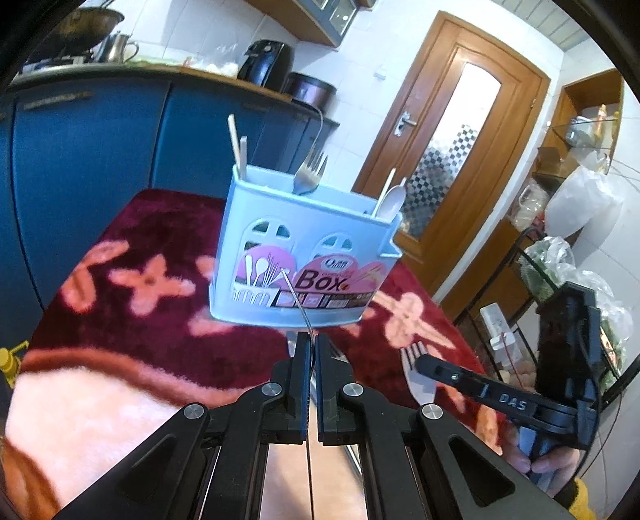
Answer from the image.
1. How far into the scene is the surface at (228, 174), counting from the camera?
a: 2.7 ft
b: 5.6 ft
c: 1.3 ft
a
2. The surface at (401, 153) is how far from the camera?
a: 1.4 ft
b: 2.5 ft
c: 4.6 ft
d: 8.5 ft
c
3. the surface at (438, 350) vs the surface at (344, 143), which is further away
a: the surface at (344, 143)
b: the surface at (438, 350)
a
4. Give an estimate of the distance between the surface at (228, 174) and the surface at (484, 132).
a: 4.8 ft
b: 2.5 ft
a
5. What is the Euclidean distance between the surface at (448, 236) and the surface at (364, 148)?
a: 1.8 ft
b: 1.2 ft
c: 2.6 ft
c
6. From this vantage point, how far off is the surface at (364, 148)?
a: 42.0 ft
b: 20.5 ft
c: 4.9 ft
d: 10.0 ft
c
7. Taking 3 ft as the threshold, is the surface at (448, 236) beyond it from the camera?
a: Yes
b: No
a
